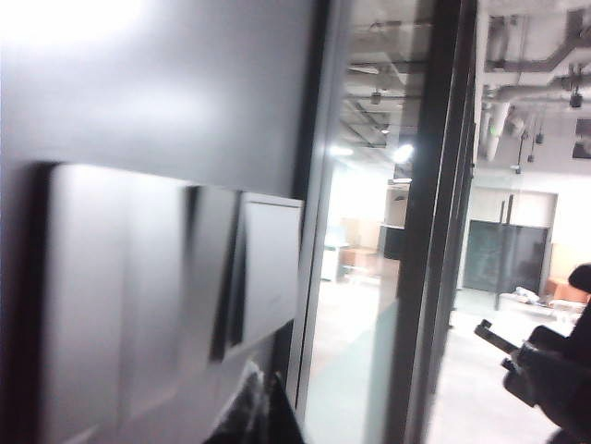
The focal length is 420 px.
What distance is pixel (149, 262) from the camera at?
(a) 154 mm
(b) 93 mm

(a)

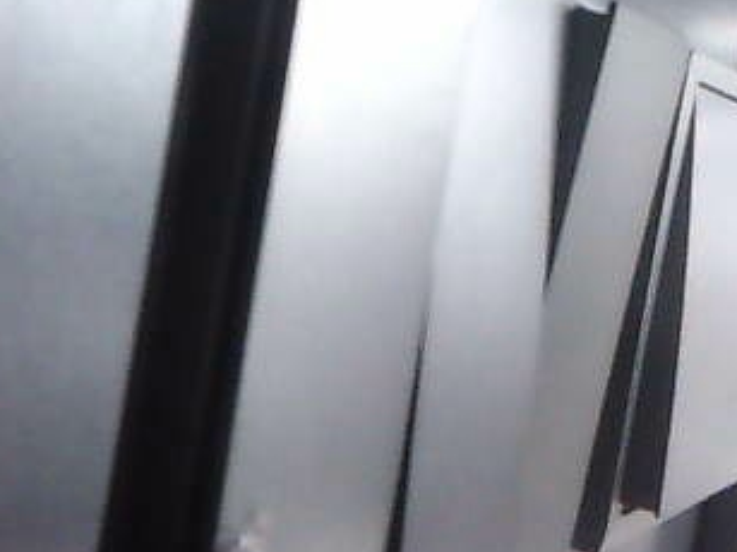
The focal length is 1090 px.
What distance is pixel (411, 190) from the camera at?
(a) 120 mm
(b) 13 mm
(c) 27 mm
(d) 57 mm

(a)

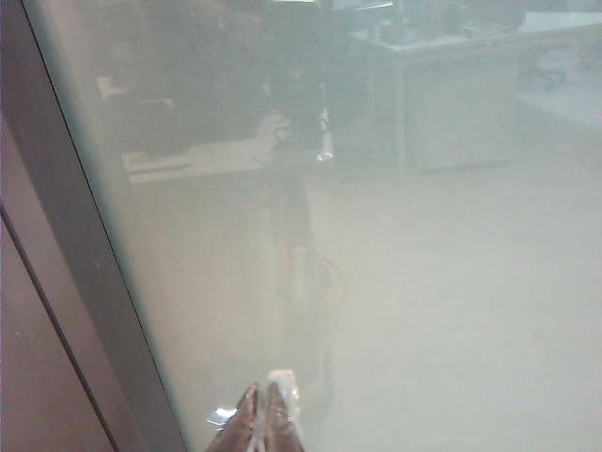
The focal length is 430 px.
What distance is pixel (37, 61) from the camera at?
(a) 546 mm
(b) 1046 mm
(c) 149 mm
(d) 285 mm

(d)

